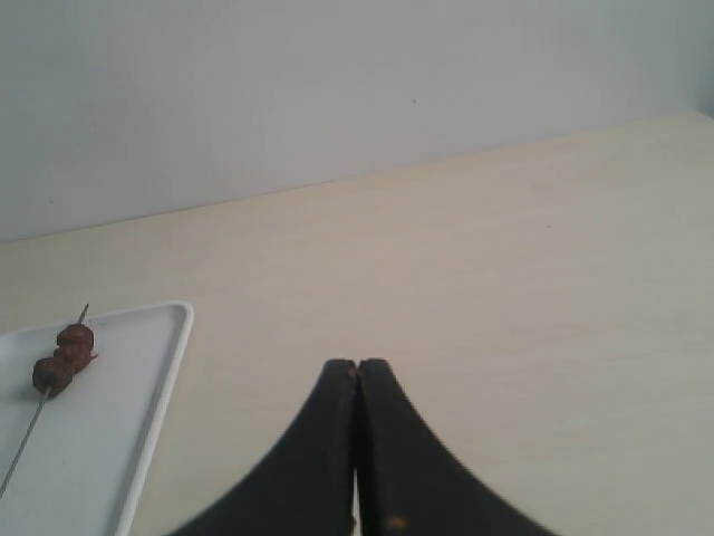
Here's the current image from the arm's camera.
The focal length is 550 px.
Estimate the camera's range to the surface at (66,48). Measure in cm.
58.2 centimetres or so.
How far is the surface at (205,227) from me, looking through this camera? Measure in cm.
64.6 centimetres, roughly.
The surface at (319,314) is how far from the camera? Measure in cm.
About 46.0 centimetres.
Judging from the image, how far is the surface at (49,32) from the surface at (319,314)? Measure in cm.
Just about 41.3 centimetres.
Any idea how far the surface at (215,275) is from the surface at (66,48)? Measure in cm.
My estimate is 29.0 centimetres.
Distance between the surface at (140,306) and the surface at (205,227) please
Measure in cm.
I'd say 16.1 centimetres.
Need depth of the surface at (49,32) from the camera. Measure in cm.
57.3 centimetres, roughly.
